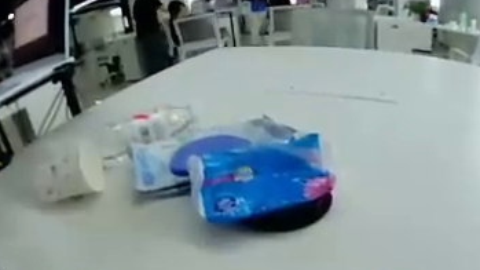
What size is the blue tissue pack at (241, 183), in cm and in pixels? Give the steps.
Actual span ≈ 13.5 cm
Edge pixels: (191, 193), (325, 168)
Apparent span = √((325 - 191)² + (193 - 168)²) = 136 px
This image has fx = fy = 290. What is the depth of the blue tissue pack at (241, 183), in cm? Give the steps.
Depth = focal length × actual span / apparent span = 290 × 13.5 / 136 = 28.8 cm
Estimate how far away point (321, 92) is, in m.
0.57
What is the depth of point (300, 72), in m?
0.73
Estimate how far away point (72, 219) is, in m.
0.31
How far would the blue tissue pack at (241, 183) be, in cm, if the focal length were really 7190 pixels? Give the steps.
Depth = focal length × actual span / apparent span = 7190 × 13.5 / 136 = 713.7 cm
